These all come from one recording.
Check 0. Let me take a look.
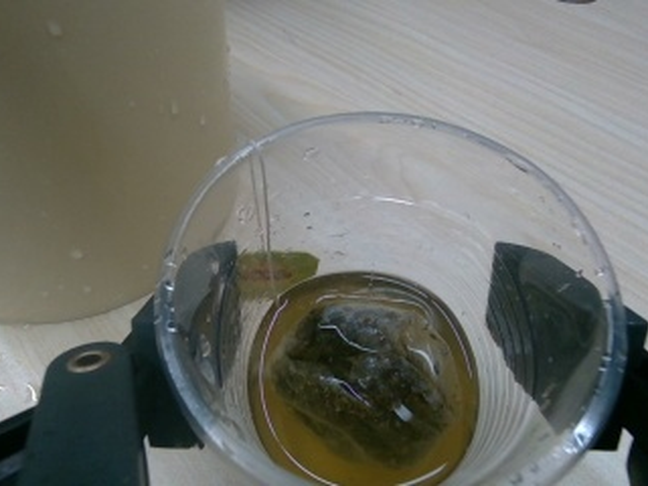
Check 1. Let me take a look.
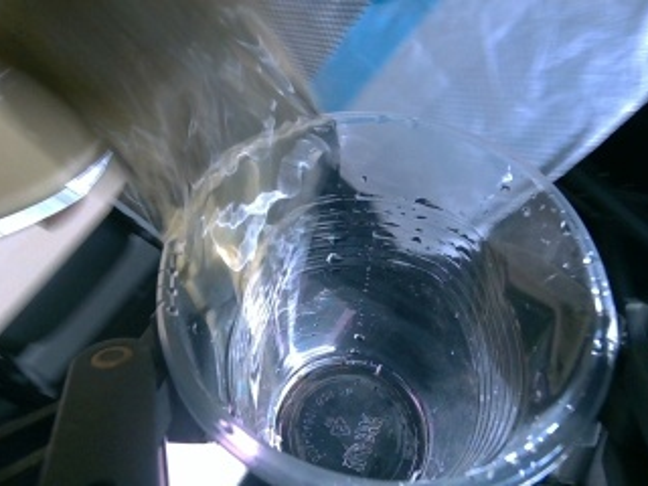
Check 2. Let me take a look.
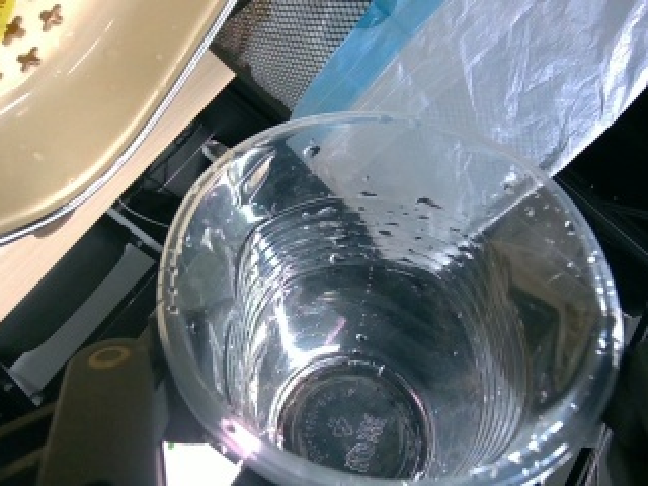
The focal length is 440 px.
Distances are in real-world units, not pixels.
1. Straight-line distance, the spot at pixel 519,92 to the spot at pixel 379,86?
~68 mm
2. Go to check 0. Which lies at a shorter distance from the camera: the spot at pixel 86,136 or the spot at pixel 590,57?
The spot at pixel 86,136 is closest.
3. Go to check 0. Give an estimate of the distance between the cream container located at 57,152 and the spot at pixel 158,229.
I'd say 46 mm.
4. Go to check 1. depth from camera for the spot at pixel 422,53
It's roughly 208 mm from the lens.
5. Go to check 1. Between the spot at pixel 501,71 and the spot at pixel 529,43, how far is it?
About 16 mm.
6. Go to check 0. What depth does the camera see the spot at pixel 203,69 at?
Somewhere near 138 mm.
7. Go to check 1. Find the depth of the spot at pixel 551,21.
About 189 mm from the camera.
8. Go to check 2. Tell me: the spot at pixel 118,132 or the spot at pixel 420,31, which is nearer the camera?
The spot at pixel 118,132, by the look of it.
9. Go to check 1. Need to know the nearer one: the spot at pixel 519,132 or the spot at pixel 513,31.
The spot at pixel 513,31 is closest.
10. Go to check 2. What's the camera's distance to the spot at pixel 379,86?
The spot at pixel 379,86 sits about 228 mm away.
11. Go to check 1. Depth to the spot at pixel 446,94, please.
Estimated at 221 mm.
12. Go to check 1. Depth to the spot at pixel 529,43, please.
196 mm or so.
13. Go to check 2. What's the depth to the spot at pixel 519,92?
Approximately 213 mm.
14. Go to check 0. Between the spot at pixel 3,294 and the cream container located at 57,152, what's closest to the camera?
The cream container located at 57,152.
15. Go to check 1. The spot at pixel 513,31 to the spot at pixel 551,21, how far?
Around 16 mm.
